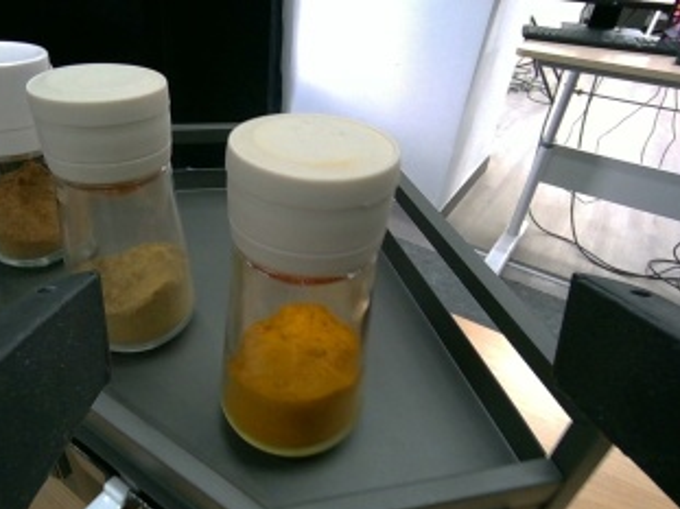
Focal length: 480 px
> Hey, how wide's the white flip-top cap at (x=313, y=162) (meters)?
Somewhere near 0.047 m.
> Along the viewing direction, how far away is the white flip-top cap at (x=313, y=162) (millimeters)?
It's 132 mm away.
